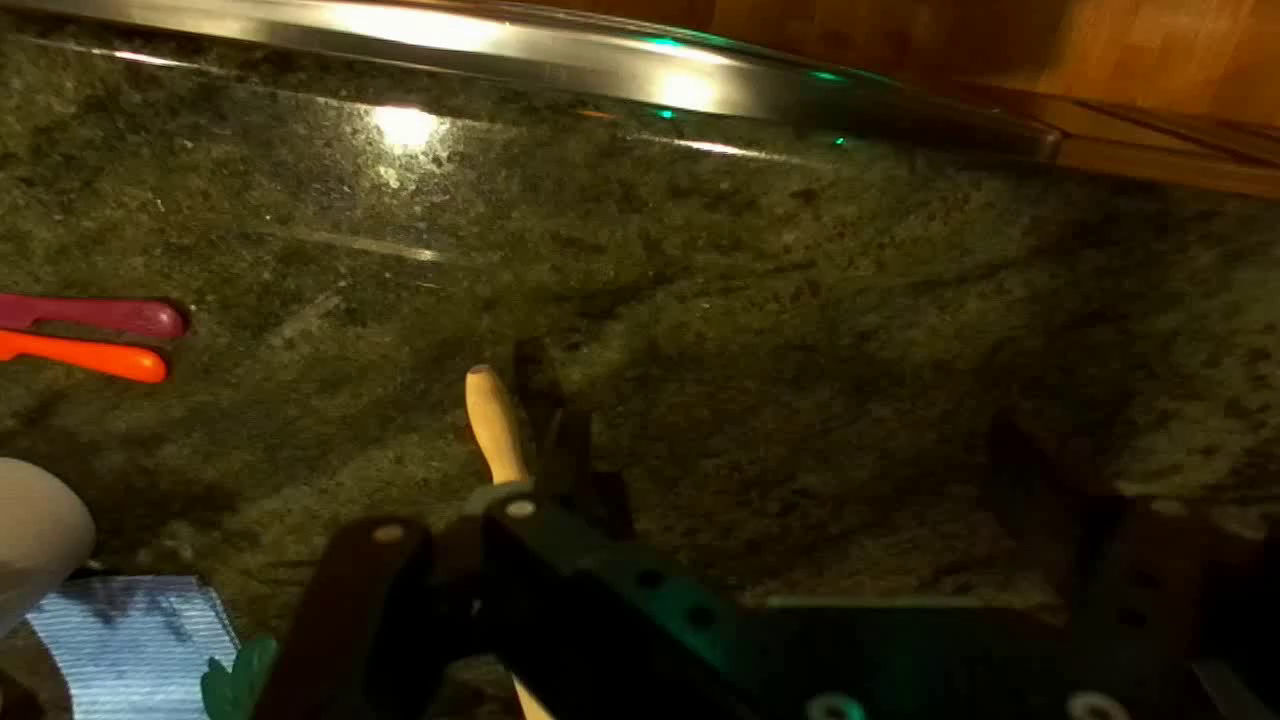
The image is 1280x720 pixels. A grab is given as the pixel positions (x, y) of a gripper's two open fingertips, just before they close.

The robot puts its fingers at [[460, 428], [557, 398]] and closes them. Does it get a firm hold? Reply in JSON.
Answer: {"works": true}

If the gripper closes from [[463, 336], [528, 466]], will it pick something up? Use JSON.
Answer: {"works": true}

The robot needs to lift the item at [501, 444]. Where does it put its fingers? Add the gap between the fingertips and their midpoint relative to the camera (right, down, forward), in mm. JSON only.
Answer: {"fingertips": [[443, 402], [568, 412]], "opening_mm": 69, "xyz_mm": [-75, 24, 395]}

